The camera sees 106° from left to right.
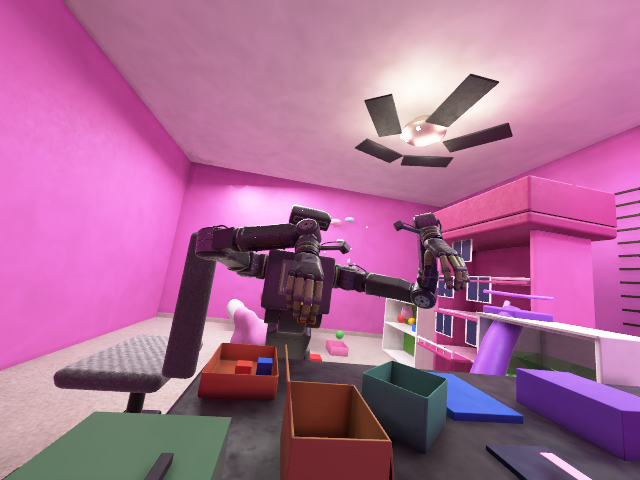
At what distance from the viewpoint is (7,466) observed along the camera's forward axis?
1.125 metres

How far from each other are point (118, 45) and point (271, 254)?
2.936 m

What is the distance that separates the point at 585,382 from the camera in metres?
0.635

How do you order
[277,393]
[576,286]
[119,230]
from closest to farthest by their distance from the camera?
[277,393] → [576,286] → [119,230]

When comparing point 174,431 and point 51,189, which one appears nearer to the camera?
point 174,431

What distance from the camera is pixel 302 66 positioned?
230.5cm

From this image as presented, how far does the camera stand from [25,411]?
4.927ft

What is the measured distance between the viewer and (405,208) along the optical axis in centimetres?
543.0

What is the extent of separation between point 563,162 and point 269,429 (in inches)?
175.12

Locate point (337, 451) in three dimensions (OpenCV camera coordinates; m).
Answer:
(0.020, 0.243, 0.278)

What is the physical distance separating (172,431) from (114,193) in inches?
140.48

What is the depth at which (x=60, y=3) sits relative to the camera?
195.9 cm

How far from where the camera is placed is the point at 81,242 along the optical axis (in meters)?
2.508

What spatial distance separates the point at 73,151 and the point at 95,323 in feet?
6.427

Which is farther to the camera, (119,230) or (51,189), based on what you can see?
(119,230)

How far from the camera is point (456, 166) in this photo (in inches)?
147.00

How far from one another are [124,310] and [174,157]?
252.8 cm

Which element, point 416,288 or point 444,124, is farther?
point 444,124

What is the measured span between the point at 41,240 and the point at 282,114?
2.676 m

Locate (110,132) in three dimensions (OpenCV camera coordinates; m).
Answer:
(-2.315, -1.188, 2.671)

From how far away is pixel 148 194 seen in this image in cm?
355.0

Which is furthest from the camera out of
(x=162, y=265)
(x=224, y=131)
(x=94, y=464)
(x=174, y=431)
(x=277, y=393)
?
(x=162, y=265)

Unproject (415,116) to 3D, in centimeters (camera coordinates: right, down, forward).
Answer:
(109.7, -141.8, 277.5)
